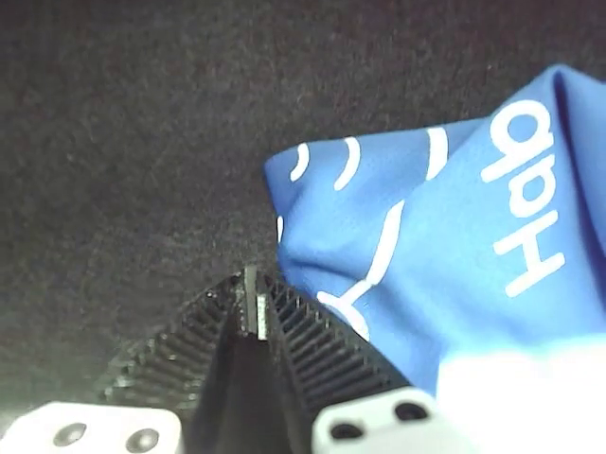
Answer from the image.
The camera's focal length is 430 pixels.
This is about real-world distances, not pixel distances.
What's the as-the-crow-flies distance from the point at (170, 175) to the point at (115, 168)? Answer: 0.017 m
Guess how far the point at (21, 96) is from the lens. Answer: 0.131 m
Give the 3D distance separating the point at (235, 179) and the point at (209, 115). Answer: 0.020 m
